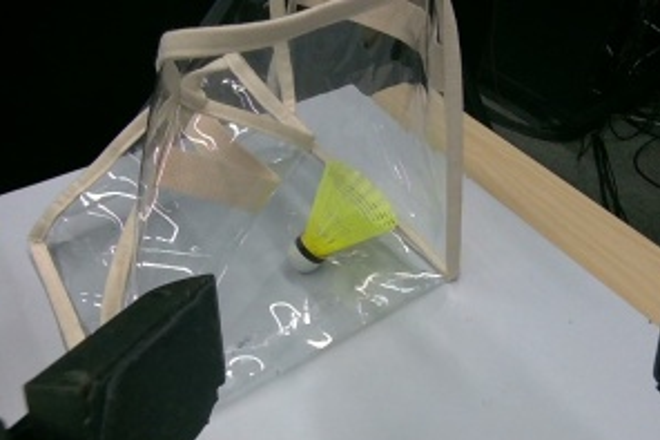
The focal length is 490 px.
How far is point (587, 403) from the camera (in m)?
0.306
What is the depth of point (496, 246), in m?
0.393
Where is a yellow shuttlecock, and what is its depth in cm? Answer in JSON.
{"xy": [351, 217], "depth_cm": 33.7}
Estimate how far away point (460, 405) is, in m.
0.302
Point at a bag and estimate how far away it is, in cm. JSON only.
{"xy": [275, 184], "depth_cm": 33.1}
